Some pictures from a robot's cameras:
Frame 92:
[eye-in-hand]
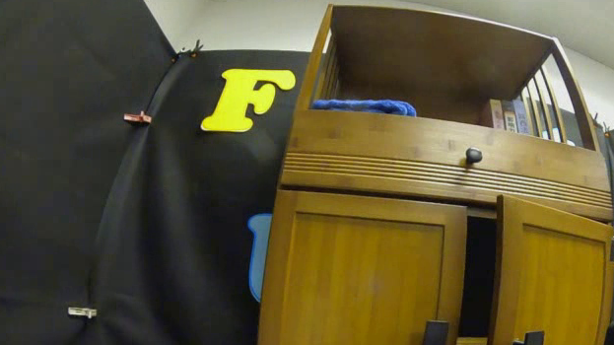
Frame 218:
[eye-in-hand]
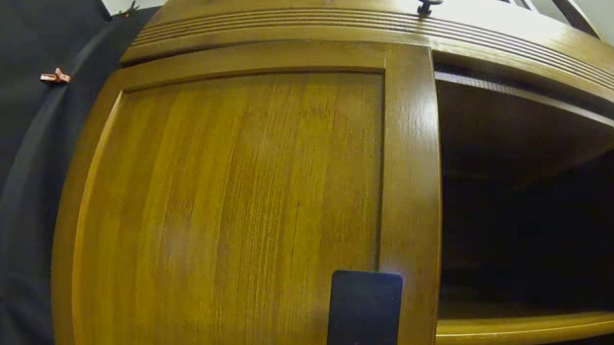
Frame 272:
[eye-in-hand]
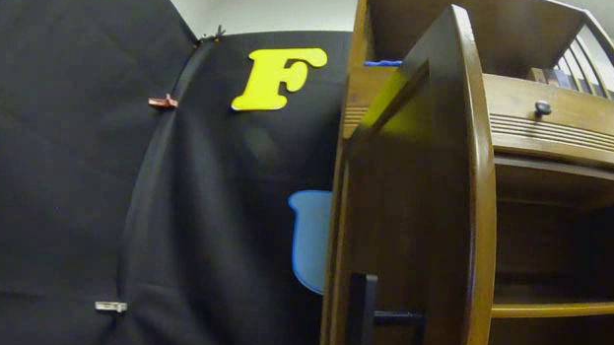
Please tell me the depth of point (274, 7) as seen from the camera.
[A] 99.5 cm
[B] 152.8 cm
[B]
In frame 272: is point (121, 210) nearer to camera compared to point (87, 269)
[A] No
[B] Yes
[A]
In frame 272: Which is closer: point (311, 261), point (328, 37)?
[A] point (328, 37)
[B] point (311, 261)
[B]
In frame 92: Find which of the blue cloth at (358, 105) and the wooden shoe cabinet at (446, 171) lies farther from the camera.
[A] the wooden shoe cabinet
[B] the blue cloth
[B]
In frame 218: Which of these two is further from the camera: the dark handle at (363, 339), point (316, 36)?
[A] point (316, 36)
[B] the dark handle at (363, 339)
[A]
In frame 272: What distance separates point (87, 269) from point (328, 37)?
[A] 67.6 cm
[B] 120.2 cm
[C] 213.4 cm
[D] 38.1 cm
[B]
